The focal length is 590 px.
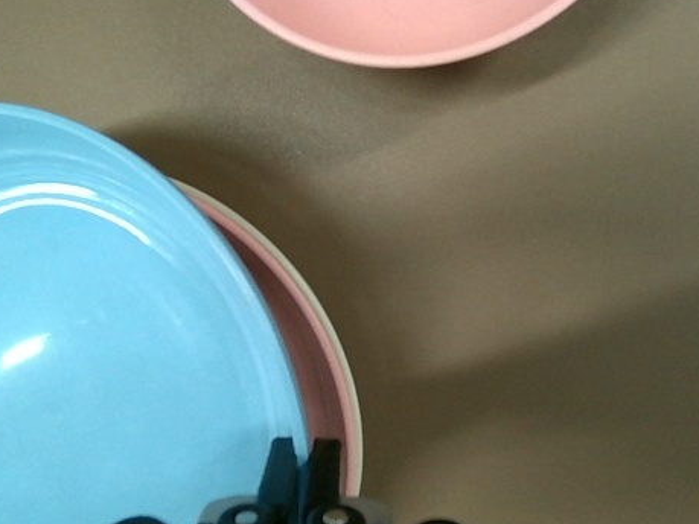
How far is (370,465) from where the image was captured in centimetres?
22.8

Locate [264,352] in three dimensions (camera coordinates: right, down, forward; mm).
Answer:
(-24, 25, 163)

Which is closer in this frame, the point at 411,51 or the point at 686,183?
the point at 411,51

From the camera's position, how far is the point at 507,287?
0.211 metres

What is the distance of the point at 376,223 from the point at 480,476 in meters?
0.103

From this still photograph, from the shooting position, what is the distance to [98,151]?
158mm

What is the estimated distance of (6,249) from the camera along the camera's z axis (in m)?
0.186

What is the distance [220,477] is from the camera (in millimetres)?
176

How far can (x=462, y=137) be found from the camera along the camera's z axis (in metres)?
0.207

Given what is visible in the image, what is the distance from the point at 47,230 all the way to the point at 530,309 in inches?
6.43

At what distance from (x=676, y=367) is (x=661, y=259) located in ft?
0.127

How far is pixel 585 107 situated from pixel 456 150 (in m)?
0.046

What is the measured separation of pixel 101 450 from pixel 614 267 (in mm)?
183

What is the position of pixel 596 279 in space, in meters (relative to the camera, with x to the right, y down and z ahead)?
(0.087, 0.006, 0.206)

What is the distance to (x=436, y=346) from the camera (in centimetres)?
21.8

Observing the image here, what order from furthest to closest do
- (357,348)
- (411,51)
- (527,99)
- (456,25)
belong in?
(357,348) > (527,99) > (456,25) > (411,51)

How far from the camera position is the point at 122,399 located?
185 mm

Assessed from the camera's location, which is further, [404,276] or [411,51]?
[404,276]

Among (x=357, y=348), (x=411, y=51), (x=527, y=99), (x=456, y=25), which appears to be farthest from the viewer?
(x=357, y=348)

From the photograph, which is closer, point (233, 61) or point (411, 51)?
point (411, 51)

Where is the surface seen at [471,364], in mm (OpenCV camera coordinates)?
(45, 38, 217)

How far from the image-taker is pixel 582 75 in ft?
0.652

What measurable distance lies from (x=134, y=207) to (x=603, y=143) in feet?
0.505
